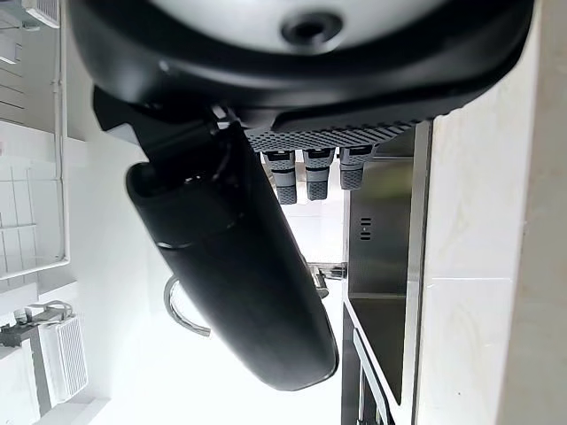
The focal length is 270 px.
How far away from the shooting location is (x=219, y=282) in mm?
64

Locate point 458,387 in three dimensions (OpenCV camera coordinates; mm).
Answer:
(116, 109, 175)

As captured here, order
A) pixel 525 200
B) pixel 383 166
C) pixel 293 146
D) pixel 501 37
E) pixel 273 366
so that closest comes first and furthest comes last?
1. pixel 501 37
2. pixel 273 366
3. pixel 293 146
4. pixel 525 200
5. pixel 383 166

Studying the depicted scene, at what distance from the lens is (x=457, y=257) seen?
18.3 centimetres

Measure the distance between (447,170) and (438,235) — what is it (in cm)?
5.0

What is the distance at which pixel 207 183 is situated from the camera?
0.053 metres

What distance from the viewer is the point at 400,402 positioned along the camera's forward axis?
10.67 inches

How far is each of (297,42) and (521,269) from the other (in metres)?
0.162

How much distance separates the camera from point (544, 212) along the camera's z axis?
0.130m

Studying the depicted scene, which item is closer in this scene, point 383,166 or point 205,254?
point 205,254

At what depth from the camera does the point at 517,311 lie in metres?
0.140

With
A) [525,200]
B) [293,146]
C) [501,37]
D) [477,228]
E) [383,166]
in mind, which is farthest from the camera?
[383,166]

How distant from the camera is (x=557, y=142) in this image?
12.2cm

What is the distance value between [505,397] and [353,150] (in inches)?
6.26

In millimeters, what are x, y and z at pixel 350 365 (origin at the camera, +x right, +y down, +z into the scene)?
(151, 321, 596)

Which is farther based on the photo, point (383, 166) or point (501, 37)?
point (383, 166)

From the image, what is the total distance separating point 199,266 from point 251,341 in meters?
0.029

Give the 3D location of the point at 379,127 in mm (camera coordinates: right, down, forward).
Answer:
(24, -23, 66)

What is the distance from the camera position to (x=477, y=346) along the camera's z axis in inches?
6.20

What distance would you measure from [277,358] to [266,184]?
0.169 feet

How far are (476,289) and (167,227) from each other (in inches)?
7.15

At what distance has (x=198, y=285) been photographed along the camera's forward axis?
6.5 cm

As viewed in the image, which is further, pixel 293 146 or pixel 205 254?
pixel 293 146
